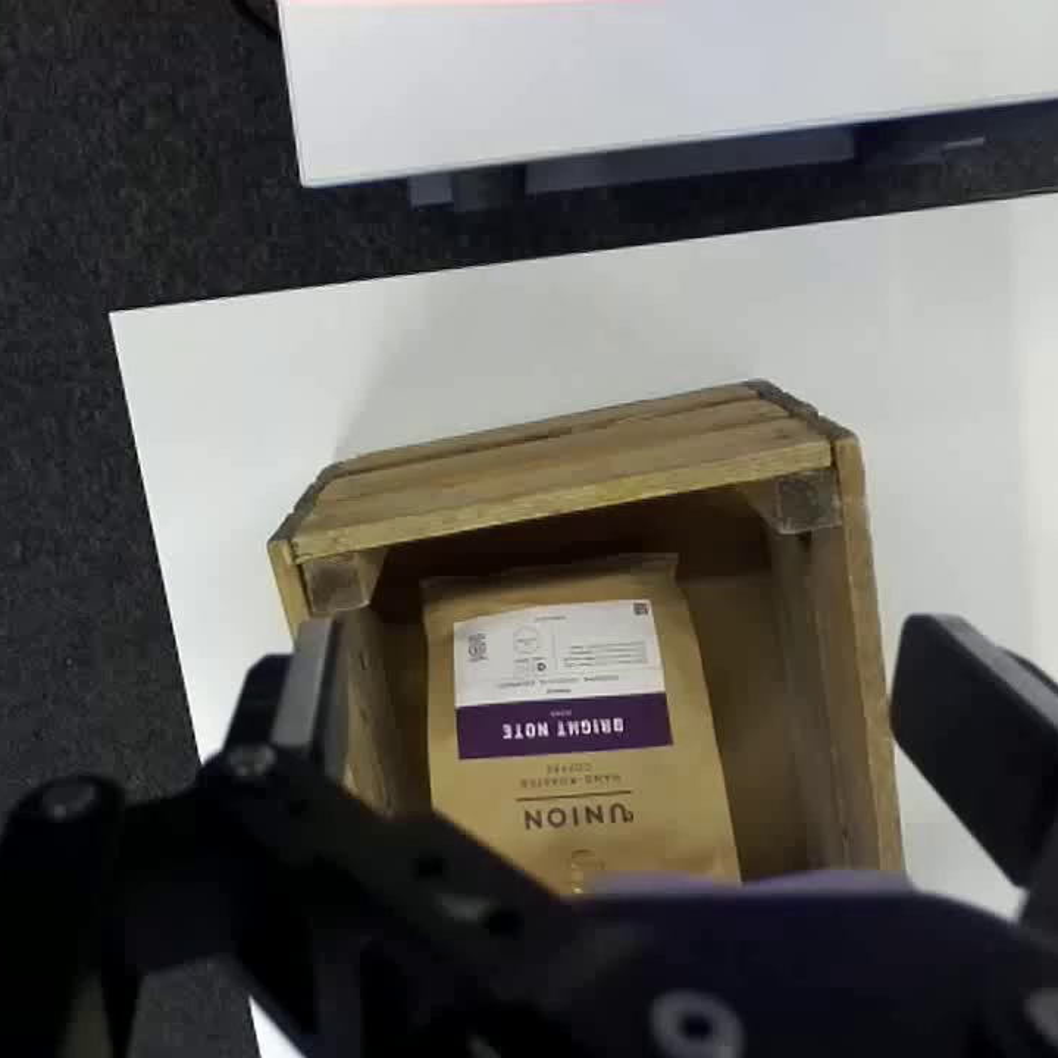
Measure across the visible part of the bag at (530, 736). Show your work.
Actual size ≈ 12.6 cm
Edge pixels: (428, 749), (710, 714)
Apparent size = sqrt((710 - 428)^2 + (749 - 714)^2) = 284 px
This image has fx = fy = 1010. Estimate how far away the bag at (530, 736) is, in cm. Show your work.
Depth = focal length * actual size / apparent size = 1010 * 12.6 / 284 = 44.8 cm
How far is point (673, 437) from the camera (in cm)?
41.5
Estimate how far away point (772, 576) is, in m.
0.513
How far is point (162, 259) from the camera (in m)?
1.254
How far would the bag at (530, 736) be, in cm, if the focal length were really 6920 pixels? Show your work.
Depth = focal length * actual size / apparent size = 6920 * 12.6 / 284 = 307.0 cm
